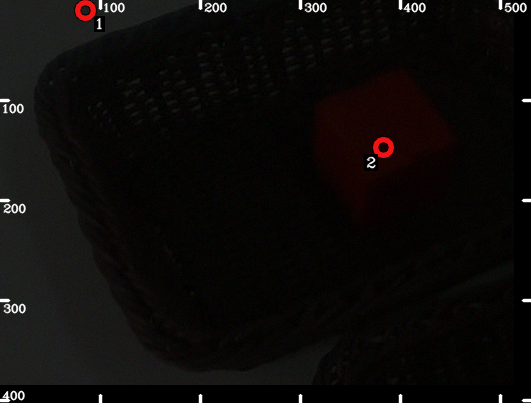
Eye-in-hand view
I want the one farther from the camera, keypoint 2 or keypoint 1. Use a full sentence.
In this photo, of keypoint 2 and keypoint 1, the more distant one is keypoint 1.

